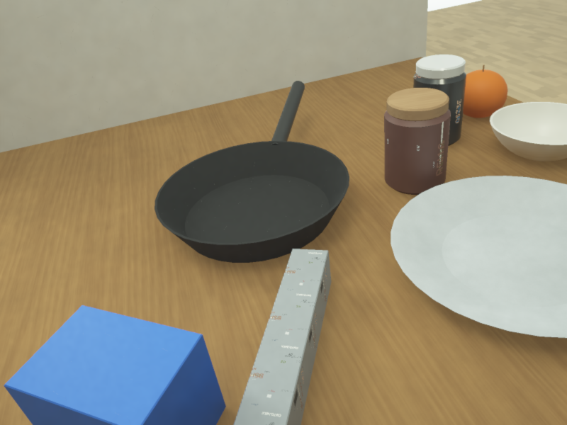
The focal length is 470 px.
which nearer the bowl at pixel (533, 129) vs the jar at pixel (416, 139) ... The jar
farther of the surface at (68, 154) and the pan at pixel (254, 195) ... The surface at (68, 154)
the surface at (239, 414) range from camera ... 32.1 centimeters
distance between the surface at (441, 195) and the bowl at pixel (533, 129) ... 23.7 centimeters
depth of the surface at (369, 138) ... 74.0 centimeters
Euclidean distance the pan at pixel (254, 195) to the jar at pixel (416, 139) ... 22.1 centimeters
